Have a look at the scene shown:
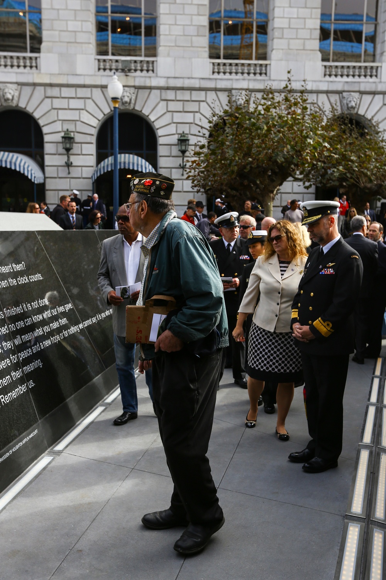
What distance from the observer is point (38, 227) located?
22.7 feet

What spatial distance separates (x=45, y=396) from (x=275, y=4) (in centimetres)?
2266

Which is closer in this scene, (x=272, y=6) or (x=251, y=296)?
(x=251, y=296)

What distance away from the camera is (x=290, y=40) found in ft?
73.9

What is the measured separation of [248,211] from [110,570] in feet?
35.8

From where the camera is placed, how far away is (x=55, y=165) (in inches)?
883

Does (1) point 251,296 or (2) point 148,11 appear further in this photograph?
(2) point 148,11

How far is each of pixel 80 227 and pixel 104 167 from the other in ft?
24.0

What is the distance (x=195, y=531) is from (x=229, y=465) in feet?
4.12

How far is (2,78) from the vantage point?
860 inches

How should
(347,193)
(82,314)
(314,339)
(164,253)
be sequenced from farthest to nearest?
1. (347,193)
2. (82,314)
3. (314,339)
4. (164,253)

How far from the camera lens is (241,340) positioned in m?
5.46

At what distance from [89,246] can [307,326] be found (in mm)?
3565

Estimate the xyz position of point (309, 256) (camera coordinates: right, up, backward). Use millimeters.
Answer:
(1085, 308, -4750)

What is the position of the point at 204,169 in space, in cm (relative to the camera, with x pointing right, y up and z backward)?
(34, 345, -1459)

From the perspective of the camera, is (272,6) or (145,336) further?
(272,6)

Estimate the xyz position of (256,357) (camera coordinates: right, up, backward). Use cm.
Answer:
(65, -68, -516)

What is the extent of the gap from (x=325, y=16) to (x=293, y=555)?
2515 centimetres

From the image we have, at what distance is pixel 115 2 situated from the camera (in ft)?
74.8

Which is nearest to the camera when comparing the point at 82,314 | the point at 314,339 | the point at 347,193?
the point at 314,339

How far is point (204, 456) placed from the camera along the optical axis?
3.24 meters

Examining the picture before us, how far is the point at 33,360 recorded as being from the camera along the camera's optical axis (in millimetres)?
4801

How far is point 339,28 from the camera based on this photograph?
2347 centimetres
